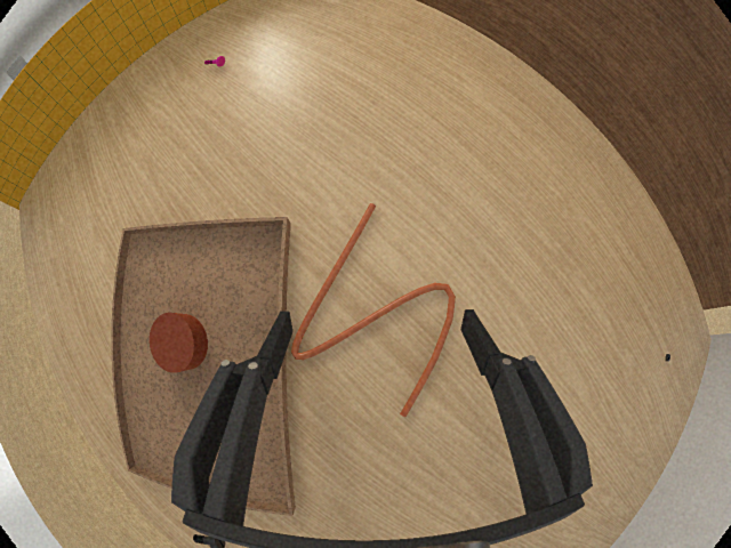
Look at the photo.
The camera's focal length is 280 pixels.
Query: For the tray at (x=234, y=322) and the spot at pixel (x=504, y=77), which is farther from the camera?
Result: spot at pixel (x=504, y=77)
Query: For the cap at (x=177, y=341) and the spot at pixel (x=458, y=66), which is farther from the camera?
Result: spot at pixel (x=458, y=66)
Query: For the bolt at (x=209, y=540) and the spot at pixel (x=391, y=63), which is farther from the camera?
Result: spot at pixel (x=391, y=63)
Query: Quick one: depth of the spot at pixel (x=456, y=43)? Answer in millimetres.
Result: 267
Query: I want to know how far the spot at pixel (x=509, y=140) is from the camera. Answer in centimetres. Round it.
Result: 24
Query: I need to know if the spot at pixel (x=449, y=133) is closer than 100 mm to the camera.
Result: Nope.
